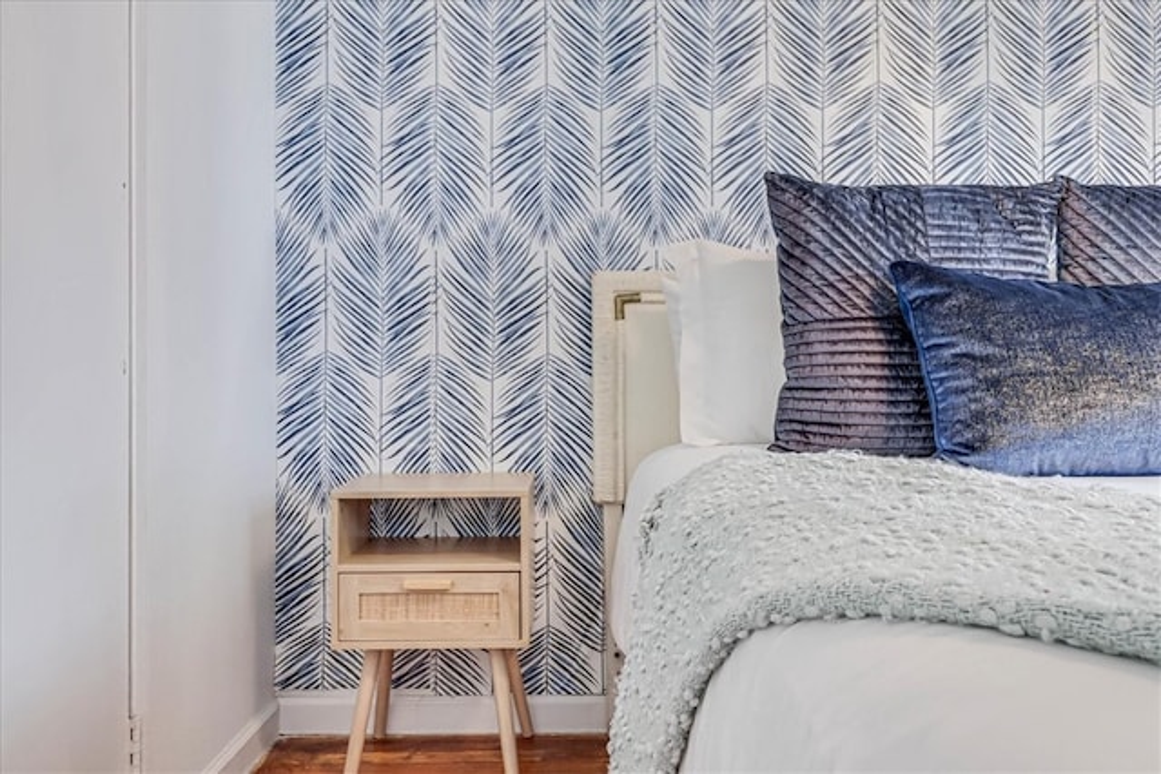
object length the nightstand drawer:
0.35 m
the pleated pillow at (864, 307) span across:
0.58 m
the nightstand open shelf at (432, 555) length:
0.37 m
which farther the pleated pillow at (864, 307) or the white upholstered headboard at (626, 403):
The white upholstered headboard
